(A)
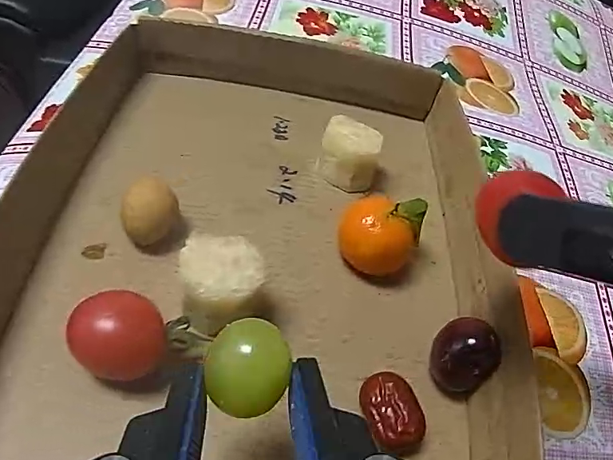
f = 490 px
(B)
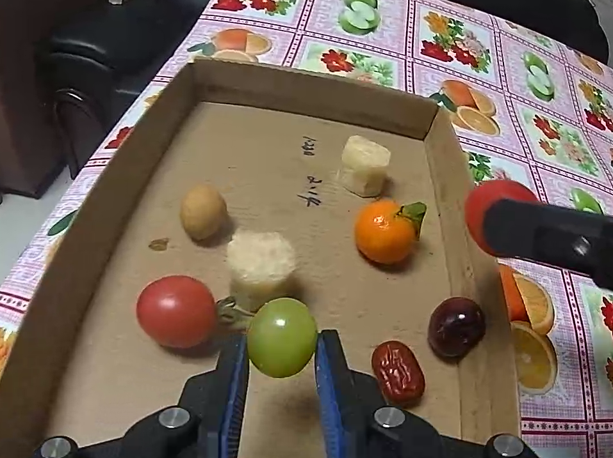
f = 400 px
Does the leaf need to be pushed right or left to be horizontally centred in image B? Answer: left
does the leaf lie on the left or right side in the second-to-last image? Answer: right
